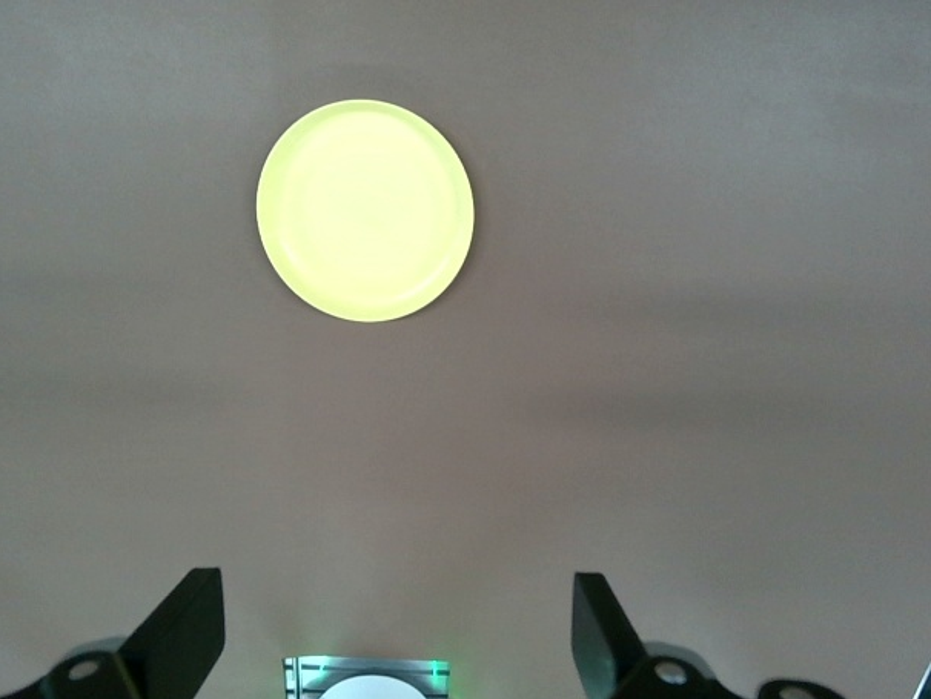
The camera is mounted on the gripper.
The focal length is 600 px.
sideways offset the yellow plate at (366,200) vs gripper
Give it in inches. left 2.1
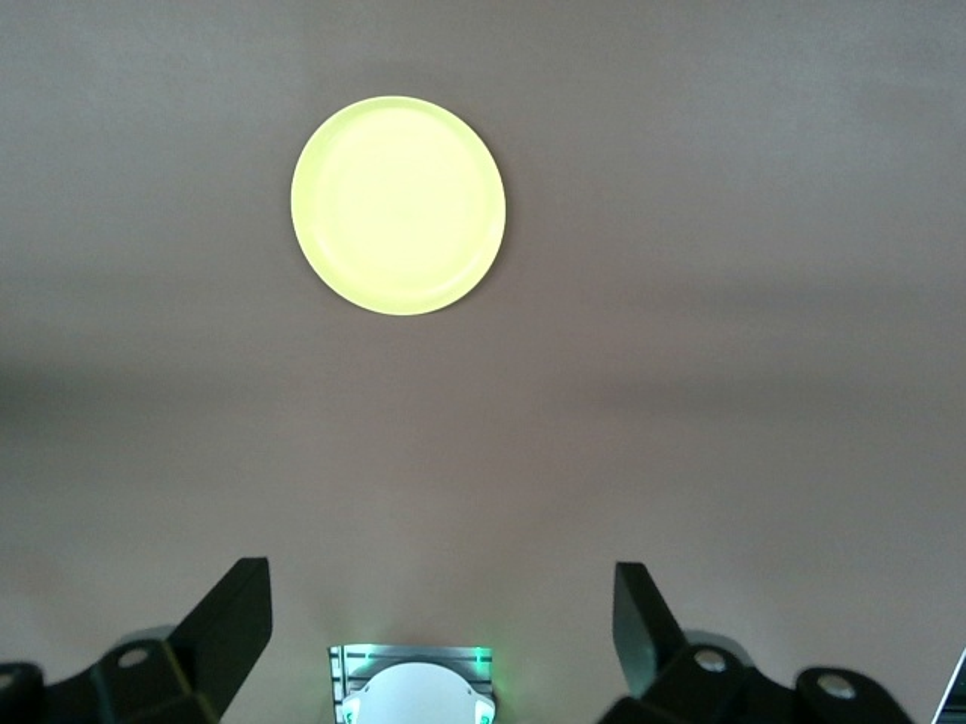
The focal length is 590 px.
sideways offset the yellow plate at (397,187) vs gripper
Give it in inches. left 2.5
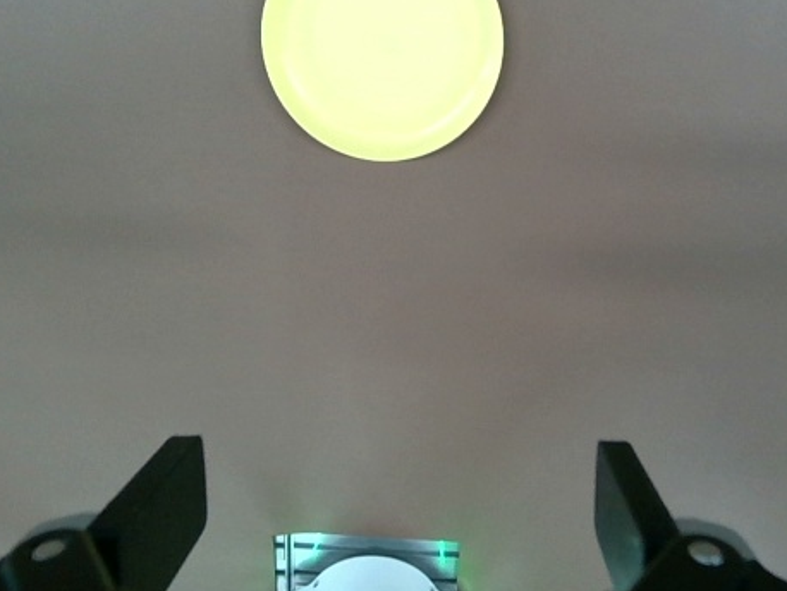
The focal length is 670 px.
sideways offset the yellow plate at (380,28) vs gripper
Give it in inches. left 1.6
